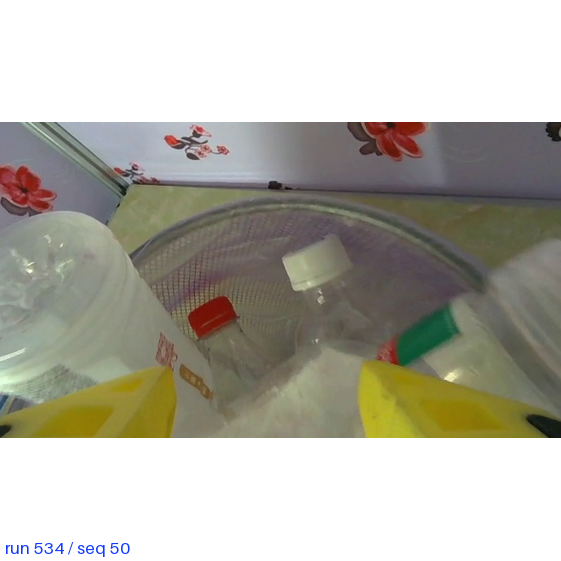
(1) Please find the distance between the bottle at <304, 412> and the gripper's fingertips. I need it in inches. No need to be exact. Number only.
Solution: 4
